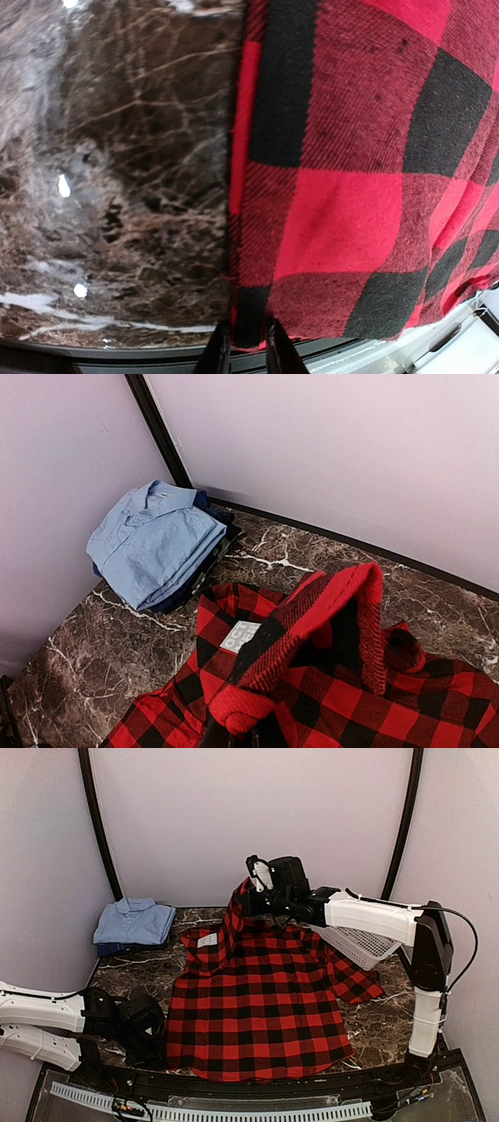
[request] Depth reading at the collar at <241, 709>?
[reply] roughly 6.9 cm
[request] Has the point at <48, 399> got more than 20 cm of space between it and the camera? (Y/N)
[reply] Y
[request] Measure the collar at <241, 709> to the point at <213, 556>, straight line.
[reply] roughly 42.0 cm
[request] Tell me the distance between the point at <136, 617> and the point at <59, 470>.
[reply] roughly 35.3 cm
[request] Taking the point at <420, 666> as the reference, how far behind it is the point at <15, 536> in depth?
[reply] roughly 17.6 cm
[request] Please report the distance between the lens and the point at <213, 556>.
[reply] roughly 48.3 cm
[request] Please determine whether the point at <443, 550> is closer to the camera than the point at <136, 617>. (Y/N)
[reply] Y
